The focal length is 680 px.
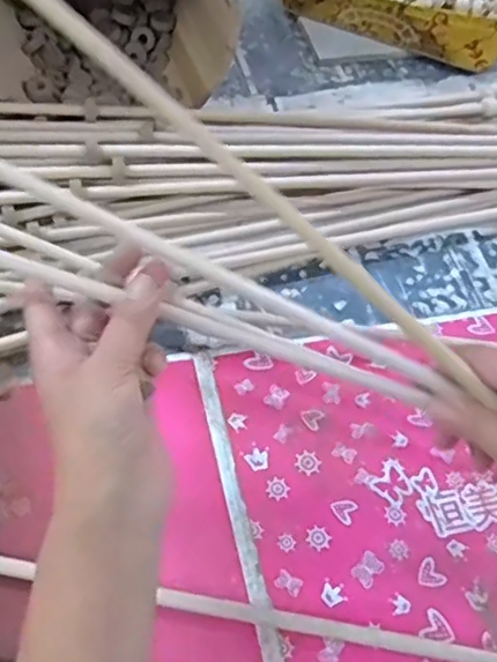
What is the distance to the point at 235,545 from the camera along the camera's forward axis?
1.578 ft

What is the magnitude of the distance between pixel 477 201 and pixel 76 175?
37.7 centimetres

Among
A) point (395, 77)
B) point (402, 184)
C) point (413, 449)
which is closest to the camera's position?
point (413, 449)

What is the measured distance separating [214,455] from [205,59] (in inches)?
15.31

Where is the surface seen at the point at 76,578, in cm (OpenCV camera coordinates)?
(-7.5, 10.7, 29.8)

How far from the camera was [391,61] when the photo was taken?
0.780 m

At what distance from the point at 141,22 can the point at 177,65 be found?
6.1 centimetres

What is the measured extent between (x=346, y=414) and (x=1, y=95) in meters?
0.408

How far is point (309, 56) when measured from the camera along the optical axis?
2.538 ft

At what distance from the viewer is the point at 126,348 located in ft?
1.160

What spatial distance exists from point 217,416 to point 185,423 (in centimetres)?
2.6

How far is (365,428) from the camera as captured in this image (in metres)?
0.540

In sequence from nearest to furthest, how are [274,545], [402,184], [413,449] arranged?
1. [274,545]
2. [413,449]
3. [402,184]

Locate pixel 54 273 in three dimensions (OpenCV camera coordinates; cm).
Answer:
(-11.1, -3.3, 38.5)

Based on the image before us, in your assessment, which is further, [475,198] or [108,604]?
[475,198]

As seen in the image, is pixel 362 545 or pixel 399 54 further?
pixel 399 54

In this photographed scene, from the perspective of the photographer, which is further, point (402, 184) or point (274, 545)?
point (402, 184)

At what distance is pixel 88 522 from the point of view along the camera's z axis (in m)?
0.308

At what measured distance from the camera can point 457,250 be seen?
25.48 inches

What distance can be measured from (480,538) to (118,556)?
0.297m

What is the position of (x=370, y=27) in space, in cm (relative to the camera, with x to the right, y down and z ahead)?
(13.9, -34.7, 77.2)

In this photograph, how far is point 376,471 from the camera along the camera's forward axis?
52.5 cm

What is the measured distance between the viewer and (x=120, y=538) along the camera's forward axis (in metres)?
0.316
